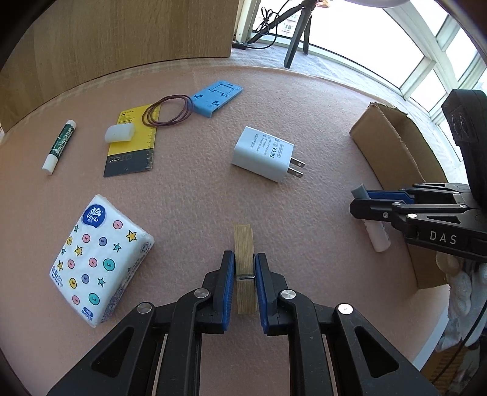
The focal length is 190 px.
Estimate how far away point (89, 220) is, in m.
0.091
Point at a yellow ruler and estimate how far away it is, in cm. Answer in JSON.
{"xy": [130, 149], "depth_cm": 14.7}
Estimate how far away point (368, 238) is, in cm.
16.3
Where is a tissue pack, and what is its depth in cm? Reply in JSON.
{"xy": [97, 259], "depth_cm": 8.3}
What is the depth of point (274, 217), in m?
0.150
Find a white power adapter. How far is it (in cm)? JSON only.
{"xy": [262, 152], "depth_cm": 14.5}
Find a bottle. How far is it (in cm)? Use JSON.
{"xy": [379, 238], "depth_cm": 15.6}
